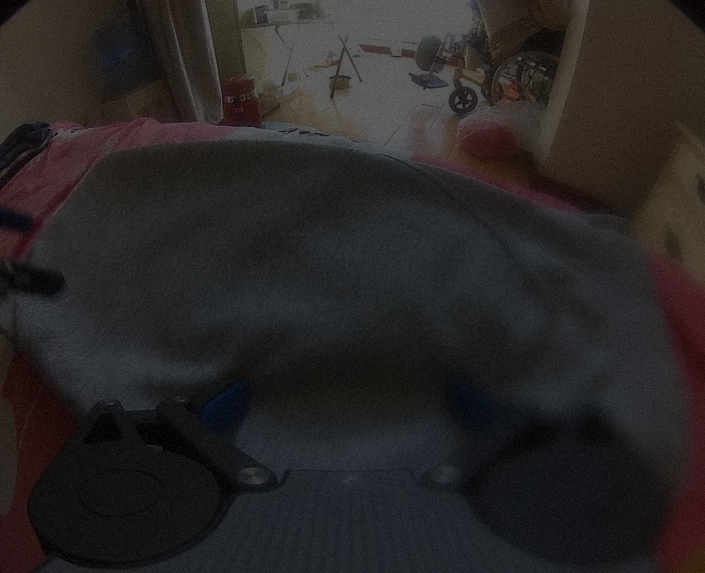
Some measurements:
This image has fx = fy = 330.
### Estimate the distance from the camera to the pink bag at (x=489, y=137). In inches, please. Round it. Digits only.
43

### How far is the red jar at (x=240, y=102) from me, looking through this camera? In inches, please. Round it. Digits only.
22

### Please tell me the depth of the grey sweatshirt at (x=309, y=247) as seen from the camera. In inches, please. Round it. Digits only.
7

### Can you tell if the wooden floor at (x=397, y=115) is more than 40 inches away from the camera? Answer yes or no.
yes

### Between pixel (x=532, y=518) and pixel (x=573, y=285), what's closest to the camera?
pixel (x=532, y=518)

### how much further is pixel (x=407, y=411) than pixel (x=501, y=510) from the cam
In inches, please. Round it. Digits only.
4

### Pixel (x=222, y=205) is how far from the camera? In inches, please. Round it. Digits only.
8

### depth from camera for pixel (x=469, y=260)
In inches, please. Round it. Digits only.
7

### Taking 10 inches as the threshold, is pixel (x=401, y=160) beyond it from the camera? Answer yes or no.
no

